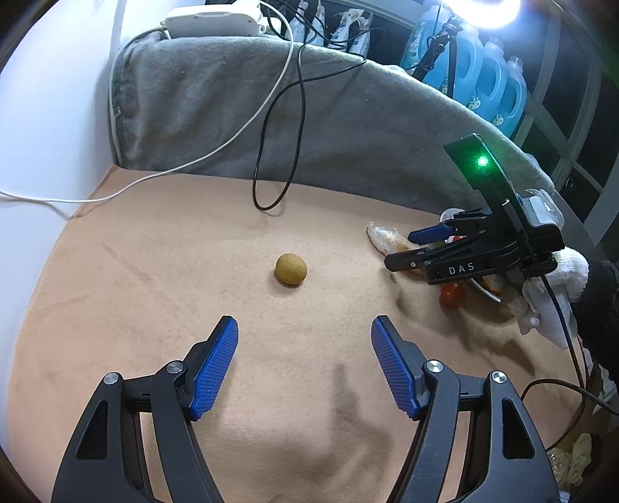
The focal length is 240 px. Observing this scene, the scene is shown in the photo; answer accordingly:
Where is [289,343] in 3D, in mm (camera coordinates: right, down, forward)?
(-12, 63, 167)

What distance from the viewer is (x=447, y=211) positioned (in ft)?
1.007

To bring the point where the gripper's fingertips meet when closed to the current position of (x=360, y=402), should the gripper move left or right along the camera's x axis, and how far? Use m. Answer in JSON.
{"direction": "right", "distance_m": 0.040}

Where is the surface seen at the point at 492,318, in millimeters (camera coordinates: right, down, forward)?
(236, 78, 225)

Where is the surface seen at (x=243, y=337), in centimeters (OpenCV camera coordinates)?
(-4.5, 5.8, 16.1)

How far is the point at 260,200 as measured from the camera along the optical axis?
27.2 centimetres

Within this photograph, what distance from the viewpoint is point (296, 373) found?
0.152 meters

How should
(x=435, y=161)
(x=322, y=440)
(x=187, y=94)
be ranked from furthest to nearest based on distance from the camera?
(x=435, y=161) → (x=187, y=94) → (x=322, y=440)

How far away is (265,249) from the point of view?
0.729 ft

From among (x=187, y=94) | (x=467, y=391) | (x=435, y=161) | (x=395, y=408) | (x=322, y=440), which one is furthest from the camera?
(x=435, y=161)

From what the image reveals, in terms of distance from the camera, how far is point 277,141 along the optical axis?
0.268 metres

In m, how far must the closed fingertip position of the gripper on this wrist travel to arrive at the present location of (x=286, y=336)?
0.048

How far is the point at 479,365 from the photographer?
177 millimetres

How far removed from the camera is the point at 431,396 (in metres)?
0.061

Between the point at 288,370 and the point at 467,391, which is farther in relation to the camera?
the point at 288,370

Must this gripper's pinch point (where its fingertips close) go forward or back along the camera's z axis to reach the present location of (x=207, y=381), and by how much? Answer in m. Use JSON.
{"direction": "back", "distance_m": 0.057}

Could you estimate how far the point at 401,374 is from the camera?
0.075m

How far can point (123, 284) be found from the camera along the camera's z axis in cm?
15.8

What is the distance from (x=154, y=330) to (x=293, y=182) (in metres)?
0.249

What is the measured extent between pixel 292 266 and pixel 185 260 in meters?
0.096

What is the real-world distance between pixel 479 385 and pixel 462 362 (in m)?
0.154

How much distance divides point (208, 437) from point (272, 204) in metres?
0.228

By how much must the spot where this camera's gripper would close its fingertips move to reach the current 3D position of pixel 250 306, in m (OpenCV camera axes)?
(-0.043, 0.004, 0.049)

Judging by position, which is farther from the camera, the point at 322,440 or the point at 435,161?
the point at 435,161

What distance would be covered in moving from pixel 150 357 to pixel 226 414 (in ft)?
0.217

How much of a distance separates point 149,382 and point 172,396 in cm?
1.8

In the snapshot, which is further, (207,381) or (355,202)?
(355,202)
